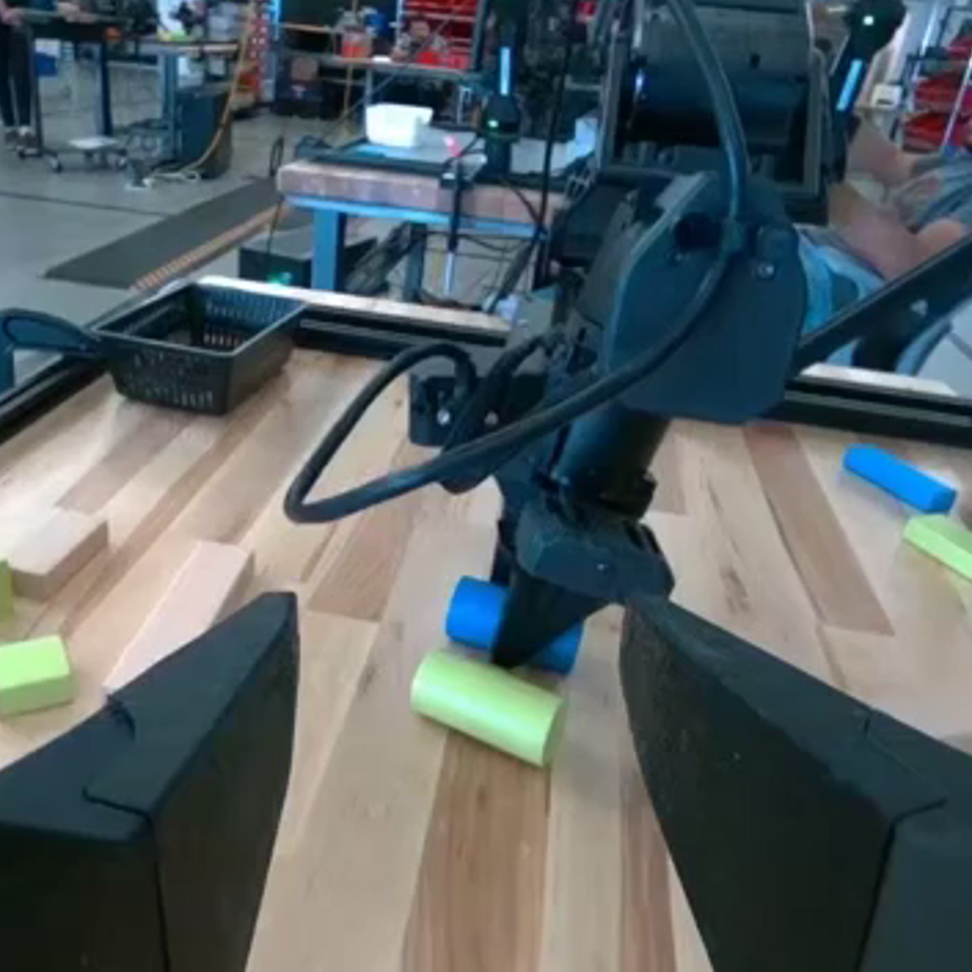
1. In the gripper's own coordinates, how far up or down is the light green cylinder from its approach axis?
154 mm down
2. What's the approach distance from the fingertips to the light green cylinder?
~223 mm
